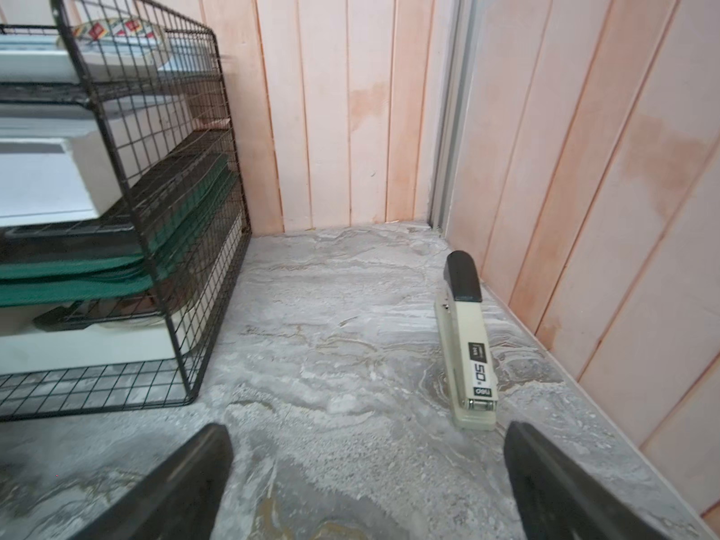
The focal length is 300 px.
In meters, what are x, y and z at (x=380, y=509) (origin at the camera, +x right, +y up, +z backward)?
(0.014, -0.145, -0.197)

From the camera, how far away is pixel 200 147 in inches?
14.11

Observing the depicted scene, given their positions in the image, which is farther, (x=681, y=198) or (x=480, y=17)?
(x=480, y=17)

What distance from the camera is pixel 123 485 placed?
0.692ft

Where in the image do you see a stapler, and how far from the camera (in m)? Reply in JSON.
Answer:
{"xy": [467, 341], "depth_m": 0.249}

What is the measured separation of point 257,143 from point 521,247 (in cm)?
40.5

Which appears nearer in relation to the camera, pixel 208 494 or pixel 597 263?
pixel 208 494

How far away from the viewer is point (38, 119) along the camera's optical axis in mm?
201

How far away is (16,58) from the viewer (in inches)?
6.88

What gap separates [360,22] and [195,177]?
0.311 meters

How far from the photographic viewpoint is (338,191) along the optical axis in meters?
0.521

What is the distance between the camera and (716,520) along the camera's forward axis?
21.8 cm

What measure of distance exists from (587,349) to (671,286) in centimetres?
10.2

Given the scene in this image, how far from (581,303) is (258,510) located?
33.9cm

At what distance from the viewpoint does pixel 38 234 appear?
0.600 ft

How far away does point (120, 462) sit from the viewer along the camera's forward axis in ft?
0.733

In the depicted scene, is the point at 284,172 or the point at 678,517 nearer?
the point at 678,517

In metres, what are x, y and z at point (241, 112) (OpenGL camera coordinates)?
(-0.171, 0.213, -0.443)
